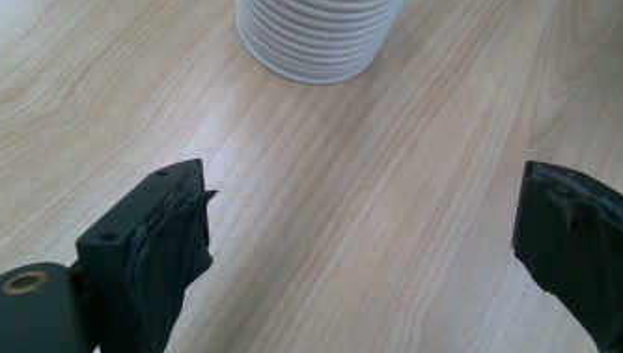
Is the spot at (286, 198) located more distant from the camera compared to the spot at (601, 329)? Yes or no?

yes

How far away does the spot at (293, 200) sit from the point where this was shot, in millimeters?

Estimated at 166 millimeters.

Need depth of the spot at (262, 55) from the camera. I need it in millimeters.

180 millimeters, roughly.

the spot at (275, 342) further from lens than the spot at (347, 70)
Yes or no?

no

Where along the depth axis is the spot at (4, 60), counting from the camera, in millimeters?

It's roughly 166 millimeters from the lens.

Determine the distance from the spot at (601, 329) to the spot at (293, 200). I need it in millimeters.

They're about 119 millimeters apart.

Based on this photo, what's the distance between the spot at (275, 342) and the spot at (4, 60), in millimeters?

Close to 155 millimeters.

